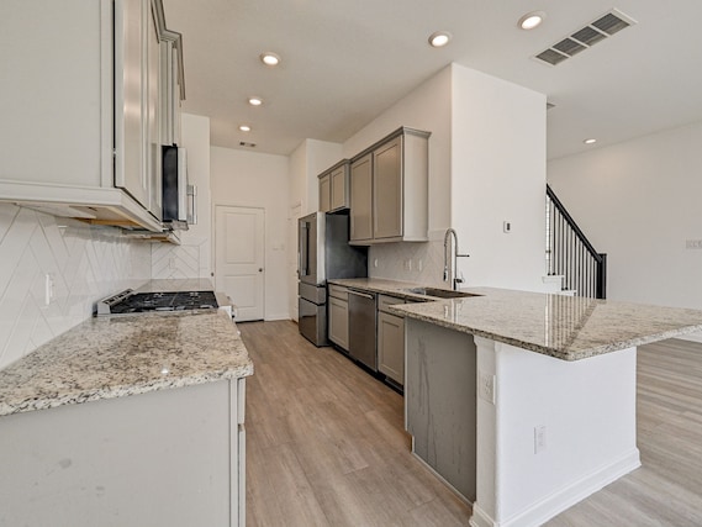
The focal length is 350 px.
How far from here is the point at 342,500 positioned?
1716mm

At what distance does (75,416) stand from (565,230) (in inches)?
222

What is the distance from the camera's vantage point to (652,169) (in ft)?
16.3

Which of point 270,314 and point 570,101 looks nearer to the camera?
point 570,101

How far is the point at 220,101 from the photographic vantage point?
413cm

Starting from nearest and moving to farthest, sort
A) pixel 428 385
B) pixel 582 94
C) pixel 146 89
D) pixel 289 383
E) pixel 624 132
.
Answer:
pixel 146 89 < pixel 428 385 < pixel 289 383 < pixel 582 94 < pixel 624 132

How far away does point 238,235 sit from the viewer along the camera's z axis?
6077 millimetres

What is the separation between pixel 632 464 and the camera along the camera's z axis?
74.4 inches

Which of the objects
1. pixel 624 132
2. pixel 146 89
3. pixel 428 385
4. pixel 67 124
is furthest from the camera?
pixel 624 132

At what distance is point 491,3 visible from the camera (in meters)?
2.45

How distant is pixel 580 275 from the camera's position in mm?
4771

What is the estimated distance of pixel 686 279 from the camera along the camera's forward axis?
464 centimetres

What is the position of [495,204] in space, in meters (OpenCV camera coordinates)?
(1.48, -0.61, 3.56)

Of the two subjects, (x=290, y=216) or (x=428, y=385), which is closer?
(x=428, y=385)

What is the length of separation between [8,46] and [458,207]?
310cm

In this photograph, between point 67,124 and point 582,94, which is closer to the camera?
point 67,124

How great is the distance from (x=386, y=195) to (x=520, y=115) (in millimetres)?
1666

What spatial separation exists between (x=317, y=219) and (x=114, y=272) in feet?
8.46

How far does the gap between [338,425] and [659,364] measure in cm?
361

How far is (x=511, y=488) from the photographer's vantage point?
4.81 feet

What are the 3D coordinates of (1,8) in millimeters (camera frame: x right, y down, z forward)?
(-729, -534, 741)

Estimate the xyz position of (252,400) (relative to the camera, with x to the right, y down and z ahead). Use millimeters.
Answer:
(-804, 1118, 2869)

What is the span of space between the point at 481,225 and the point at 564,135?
9.63 feet
